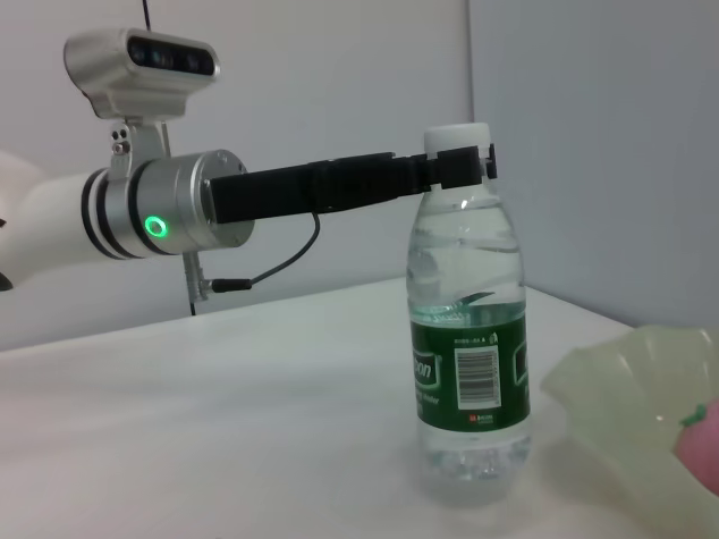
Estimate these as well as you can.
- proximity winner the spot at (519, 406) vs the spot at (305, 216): the spot at (519, 406)
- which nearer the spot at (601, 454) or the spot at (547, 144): the spot at (601, 454)
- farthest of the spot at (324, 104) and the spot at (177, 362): the spot at (324, 104)
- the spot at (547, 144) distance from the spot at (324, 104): 9.9in
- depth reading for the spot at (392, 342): 25.1in
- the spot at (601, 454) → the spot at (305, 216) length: 20.7in
